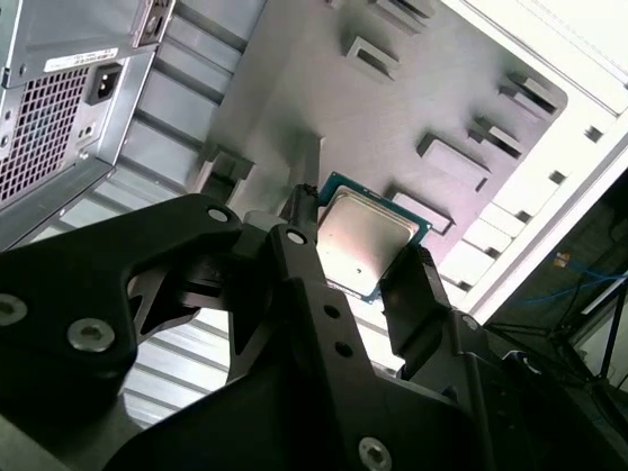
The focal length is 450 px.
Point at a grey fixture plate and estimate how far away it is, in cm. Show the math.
Position in the image: (299, 83)
Endpoints: (232, 82), (527, 152)
Size in the image = √((527 − 232)² + (152 − 82)²) = 303 px
Real size ≈ 21.5 cm
Depth = focal length × real size ÷ size in the image = 450 × 21.5 ÷ 303 = 31.9 cm
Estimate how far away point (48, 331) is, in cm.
6.4
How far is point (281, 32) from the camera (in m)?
0.30
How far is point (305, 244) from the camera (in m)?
0.12
